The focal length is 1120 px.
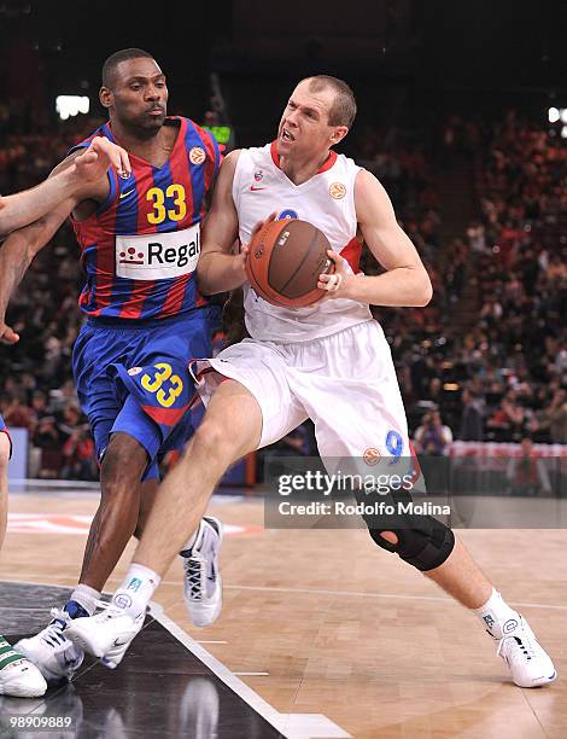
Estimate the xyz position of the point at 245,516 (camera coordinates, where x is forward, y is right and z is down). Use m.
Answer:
(10.05, -0.34, 1.31)

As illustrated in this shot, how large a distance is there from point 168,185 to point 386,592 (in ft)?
9.31

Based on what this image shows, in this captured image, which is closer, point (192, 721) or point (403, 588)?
point (192, 721)

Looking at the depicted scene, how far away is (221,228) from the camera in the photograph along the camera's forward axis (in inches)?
163

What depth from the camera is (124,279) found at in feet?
13.5

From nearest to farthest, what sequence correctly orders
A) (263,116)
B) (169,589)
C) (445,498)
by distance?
(169,589)
(445,498)
(263,116)

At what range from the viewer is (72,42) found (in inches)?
462

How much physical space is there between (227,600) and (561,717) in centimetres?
245

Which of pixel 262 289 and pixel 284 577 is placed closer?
pixel 262 289

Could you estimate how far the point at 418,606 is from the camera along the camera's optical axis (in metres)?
5.52

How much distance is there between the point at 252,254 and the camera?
3.71 metres

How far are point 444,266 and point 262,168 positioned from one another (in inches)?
545

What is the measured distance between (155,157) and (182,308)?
57 cm

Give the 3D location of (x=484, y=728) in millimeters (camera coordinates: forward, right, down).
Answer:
(3291, 590, 1054)

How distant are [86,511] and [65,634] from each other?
6.79 m

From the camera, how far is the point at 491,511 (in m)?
10.5

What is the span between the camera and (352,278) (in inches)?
145

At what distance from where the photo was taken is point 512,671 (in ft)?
12.8

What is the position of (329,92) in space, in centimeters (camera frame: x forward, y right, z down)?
(400, 17, -99)

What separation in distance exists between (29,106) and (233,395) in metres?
15.3

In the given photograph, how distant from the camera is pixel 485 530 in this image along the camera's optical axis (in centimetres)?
947

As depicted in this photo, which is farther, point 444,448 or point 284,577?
point 444,448

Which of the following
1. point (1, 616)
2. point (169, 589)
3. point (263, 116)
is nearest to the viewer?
point (1, 616)
